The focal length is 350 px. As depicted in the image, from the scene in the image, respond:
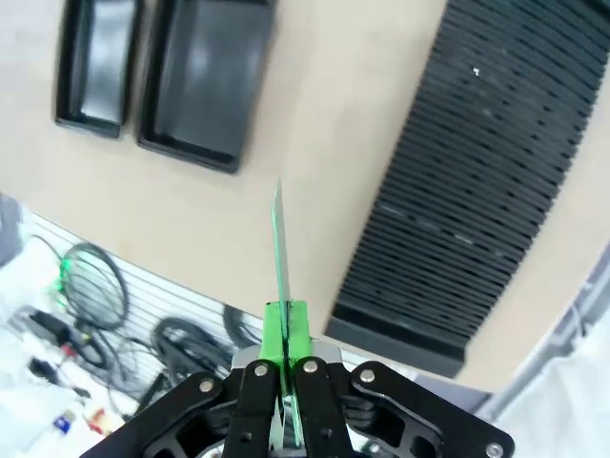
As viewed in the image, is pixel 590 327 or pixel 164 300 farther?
pixel 590 327

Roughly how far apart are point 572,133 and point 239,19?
0.362 metres

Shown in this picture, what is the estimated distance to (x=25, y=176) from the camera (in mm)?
464

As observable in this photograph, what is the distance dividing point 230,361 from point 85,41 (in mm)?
655

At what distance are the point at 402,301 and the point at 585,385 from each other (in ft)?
4.639

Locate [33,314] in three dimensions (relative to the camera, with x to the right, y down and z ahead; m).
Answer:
(-0.868, 0.244, 0.832)

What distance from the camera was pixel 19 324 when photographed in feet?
3.068

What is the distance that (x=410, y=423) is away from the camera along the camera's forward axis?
8.2 cm

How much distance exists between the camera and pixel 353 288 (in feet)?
1.274

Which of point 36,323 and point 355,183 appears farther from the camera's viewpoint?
point 36,323

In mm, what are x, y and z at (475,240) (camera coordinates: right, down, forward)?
(178, 4, 335)

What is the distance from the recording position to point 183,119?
364mm

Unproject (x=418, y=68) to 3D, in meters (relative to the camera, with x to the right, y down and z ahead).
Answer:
(0.109, -0.164, 0.295)

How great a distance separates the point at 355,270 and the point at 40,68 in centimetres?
55.0

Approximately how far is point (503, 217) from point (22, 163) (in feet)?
2.399

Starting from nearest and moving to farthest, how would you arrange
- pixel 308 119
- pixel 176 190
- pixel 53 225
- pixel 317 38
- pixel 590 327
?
pixel 317 38
pixel 308 119
pixel 176 190
pixel 53 225
pixel 590 327

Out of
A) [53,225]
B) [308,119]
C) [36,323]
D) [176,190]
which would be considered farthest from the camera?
[36,323]

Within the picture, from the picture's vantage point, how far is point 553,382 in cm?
121.4

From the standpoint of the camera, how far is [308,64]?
12.41 inches

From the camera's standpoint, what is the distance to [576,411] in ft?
3.290

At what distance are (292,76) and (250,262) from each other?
229mm

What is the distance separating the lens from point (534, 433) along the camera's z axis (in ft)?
3.729

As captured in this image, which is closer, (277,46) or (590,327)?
(277,46)
